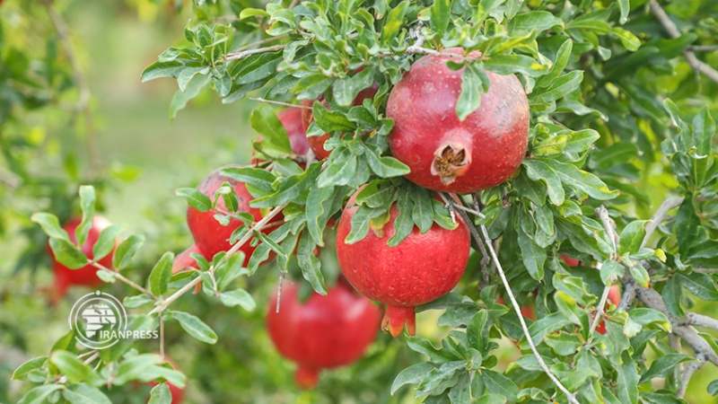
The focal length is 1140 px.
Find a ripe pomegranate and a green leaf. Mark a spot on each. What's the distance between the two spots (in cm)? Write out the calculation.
Ripe pomegranate: at (451, 136), depth ≈ 68.5 cm
Green leaf: at (582, 180), depth ≈ 73.6 cm
Offset across the image ≈ 9.2 cm
Depth offset = 73.6 - 68.5 = 5.1 cm
Distance = sqrt(offset across the image^2 + depth offset^2) = sqrt(9.2^2 + 5.1^2) = 10.5 cm
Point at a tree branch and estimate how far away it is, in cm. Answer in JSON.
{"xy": [226, 256], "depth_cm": 74.6}
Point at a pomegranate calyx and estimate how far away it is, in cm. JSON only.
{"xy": [450, 162], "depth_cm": 68.7}
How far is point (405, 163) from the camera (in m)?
0.710
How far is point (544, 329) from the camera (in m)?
0.734
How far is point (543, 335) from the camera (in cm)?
73.2
